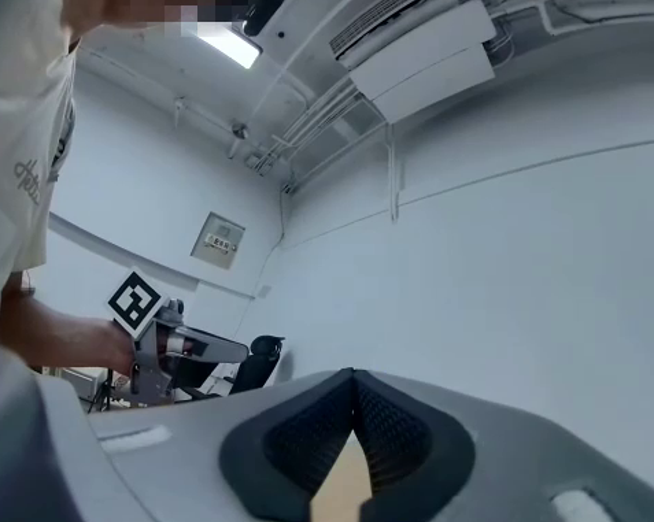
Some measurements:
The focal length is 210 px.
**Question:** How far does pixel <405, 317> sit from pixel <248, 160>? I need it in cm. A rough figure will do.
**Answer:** 244

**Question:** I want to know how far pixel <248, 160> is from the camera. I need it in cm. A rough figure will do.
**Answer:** 235

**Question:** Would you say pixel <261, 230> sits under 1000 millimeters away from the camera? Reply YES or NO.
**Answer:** NO

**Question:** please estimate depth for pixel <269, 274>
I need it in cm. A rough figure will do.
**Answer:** 236

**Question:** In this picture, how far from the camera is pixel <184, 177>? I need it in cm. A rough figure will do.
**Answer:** 198

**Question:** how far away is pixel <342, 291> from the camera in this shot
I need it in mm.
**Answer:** 1336

